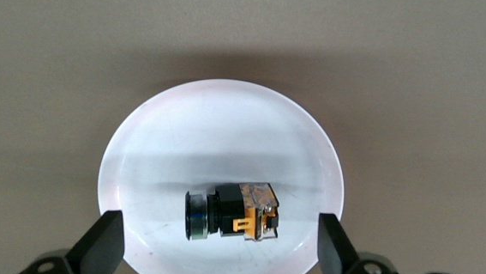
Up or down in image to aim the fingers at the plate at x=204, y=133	up
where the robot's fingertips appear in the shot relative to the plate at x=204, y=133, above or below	below
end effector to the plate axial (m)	0.096
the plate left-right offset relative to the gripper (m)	left: 0.020
